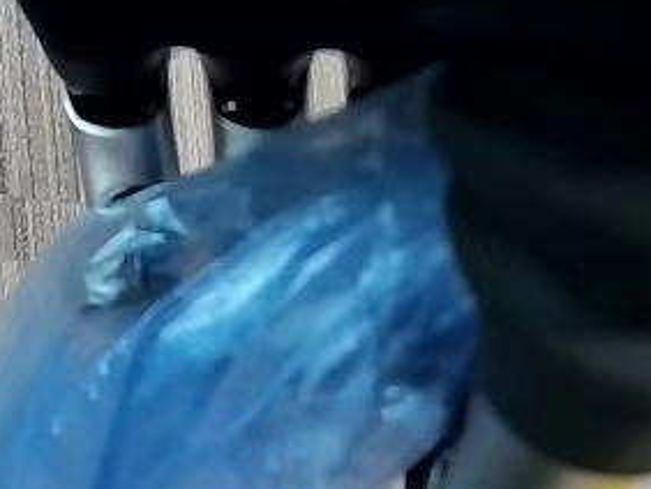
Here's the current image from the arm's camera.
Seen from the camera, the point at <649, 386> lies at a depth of 61 millimeters.
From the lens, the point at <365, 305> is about 97 millimeters away.
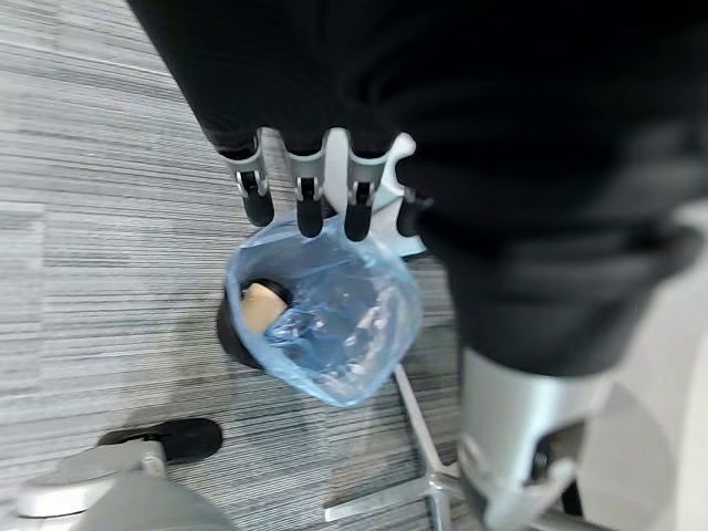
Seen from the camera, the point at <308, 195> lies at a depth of 174 millimeters.
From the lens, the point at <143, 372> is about 535 millimeters away.
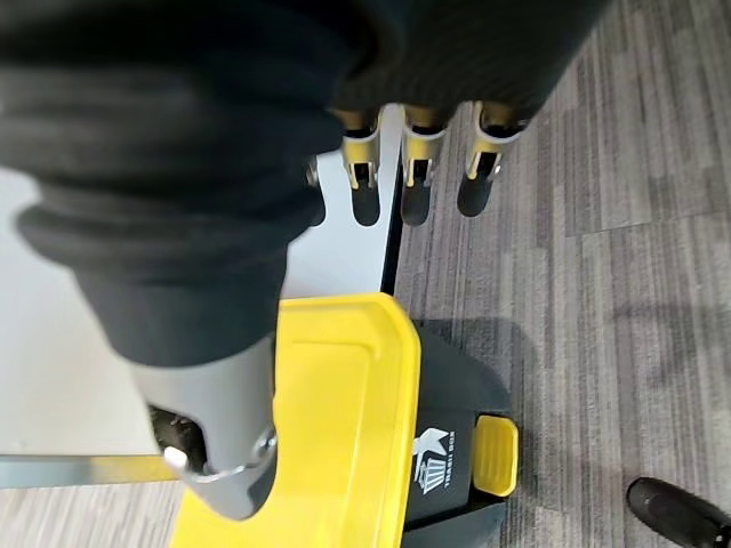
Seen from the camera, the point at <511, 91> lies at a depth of 77 millimeters.
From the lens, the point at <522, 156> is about 736 millimeters away.
